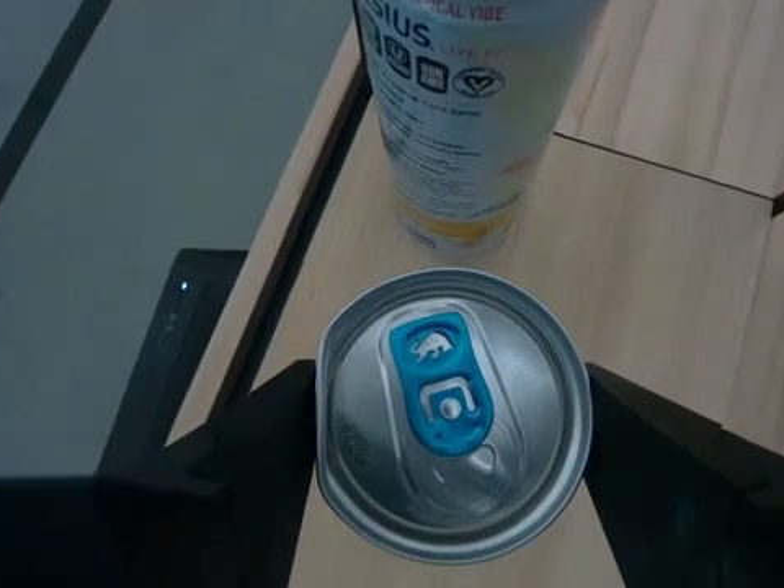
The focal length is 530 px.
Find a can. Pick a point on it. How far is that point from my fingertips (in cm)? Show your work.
Where the fingertips would meet: pixel (459, 391), depth ~ 11.0 cm
Can: pixel (456, 400), depth ~ 9.0 cm
Forward = object depth - fingertip depth = 9.0 - 11.0 = -2.0 cm
Right of the fingertips ~ -0.2 cm
Down from the fingertips ~ -0.2 cm
Total distance = sqrt(forward**2 + right**2 + down**2) = sqrt((-2.0)**2 + (-0.2)**2 + (-0.2)**2) = 2.0 cm
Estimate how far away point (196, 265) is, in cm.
63.4
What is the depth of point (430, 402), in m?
0.09
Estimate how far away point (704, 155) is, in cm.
29.5
